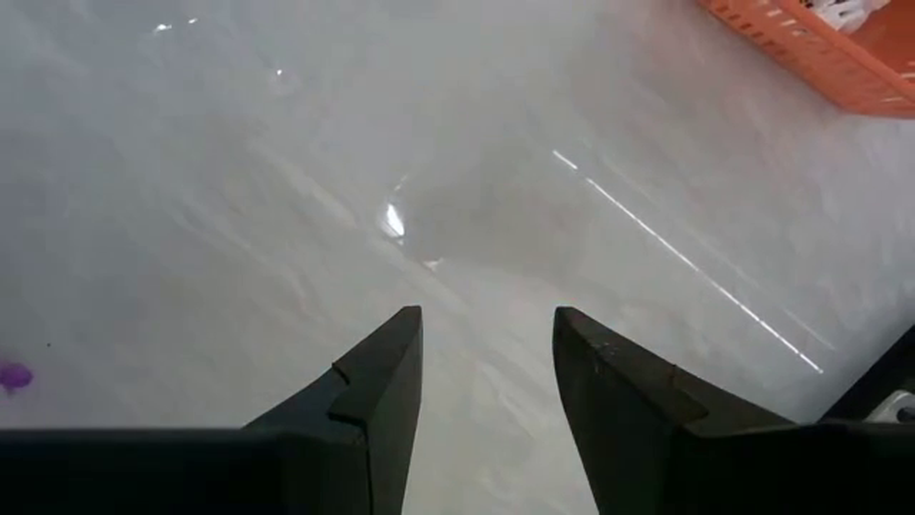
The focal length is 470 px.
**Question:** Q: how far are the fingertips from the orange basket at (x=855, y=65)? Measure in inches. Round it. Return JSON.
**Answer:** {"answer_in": 8}

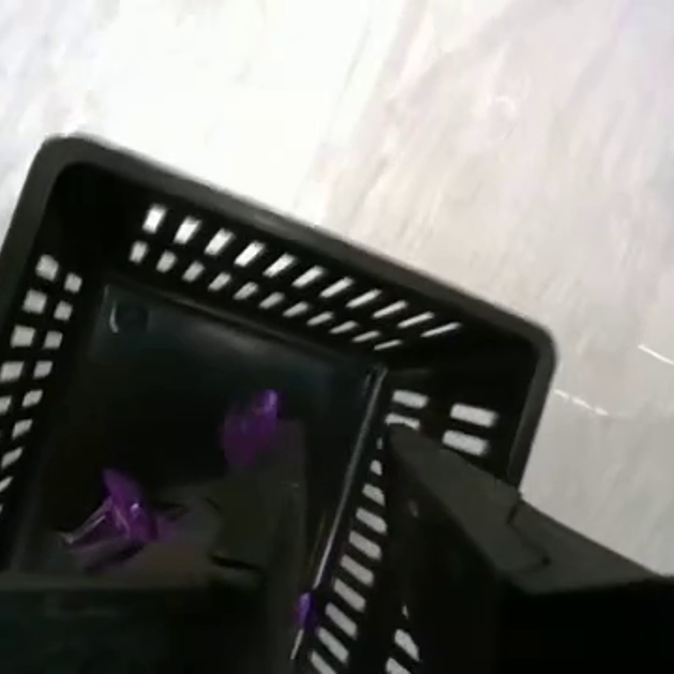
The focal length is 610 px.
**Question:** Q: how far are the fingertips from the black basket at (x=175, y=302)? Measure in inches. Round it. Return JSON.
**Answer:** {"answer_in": 3}

